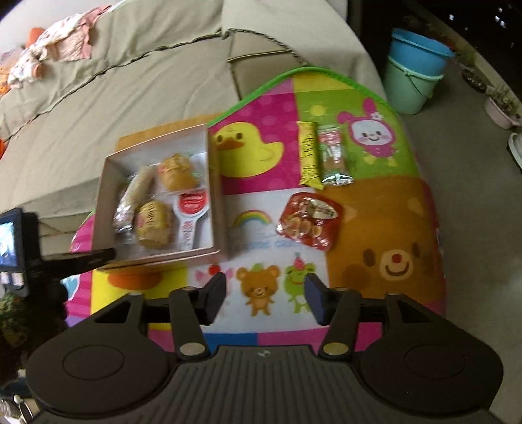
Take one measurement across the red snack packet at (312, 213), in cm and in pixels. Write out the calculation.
Real span ~ 6.9 cm
Endpoints: (302, 243), (320, 195)
Apparent span = sqrt((320 - 302)**2 + (243 - 195)**2) = 51 px
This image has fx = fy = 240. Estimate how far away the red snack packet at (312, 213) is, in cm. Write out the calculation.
Distance from the camera = focal length * real span / apparent span = 240 * 6.9 / 51 = 32.5 cm
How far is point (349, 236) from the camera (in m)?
0.301
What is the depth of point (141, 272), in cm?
30.1
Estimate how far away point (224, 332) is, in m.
0.268
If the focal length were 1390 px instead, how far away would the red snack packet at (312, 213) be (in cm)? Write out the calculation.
Distance from the camera = focal length * real span / apparent span = 1390 * 6.9 / 51 = 188.1 cm
